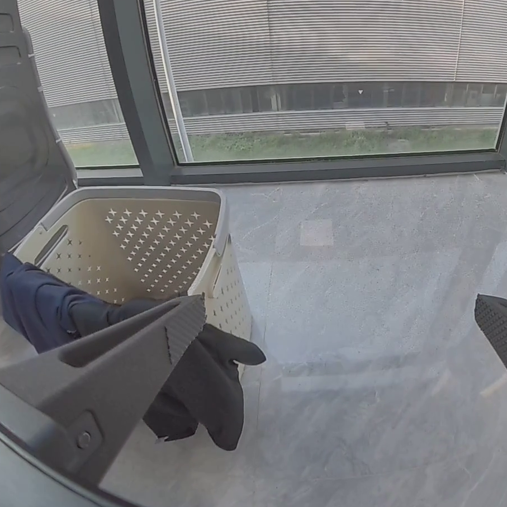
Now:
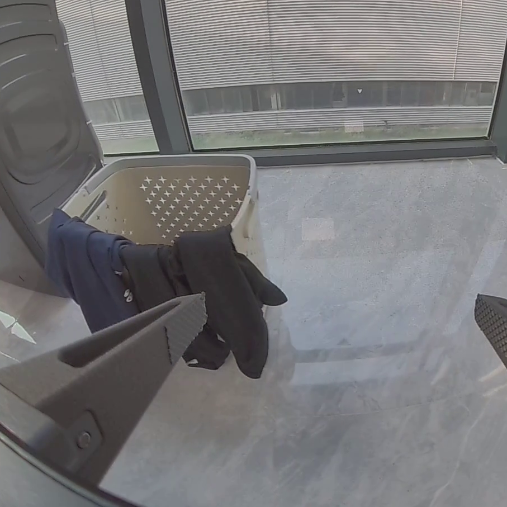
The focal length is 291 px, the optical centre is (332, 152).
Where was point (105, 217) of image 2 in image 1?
[67, 254]
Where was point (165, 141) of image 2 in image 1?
[145, 155]
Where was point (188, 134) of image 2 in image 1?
[173, 145]
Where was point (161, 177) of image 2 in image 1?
[126, 210]
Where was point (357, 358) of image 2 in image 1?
[347, 414]
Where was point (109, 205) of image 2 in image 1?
[71, 241]
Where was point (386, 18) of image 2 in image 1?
[386, 21]
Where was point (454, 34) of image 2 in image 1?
[461, 39]
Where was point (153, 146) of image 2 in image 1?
[134, 159]
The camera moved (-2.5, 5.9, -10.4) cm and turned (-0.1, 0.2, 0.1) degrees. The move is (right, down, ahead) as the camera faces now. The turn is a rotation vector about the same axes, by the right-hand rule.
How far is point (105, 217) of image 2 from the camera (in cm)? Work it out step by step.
Match in image 1: (67, 254)
Lens distortion: too large to triangulate
Depth ≈ 53.7 cm
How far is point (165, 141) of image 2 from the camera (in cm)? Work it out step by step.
Match in image 1: (145, 155)
Lens distortion: too large to triangulate
Depth ≈ 105.4 cm
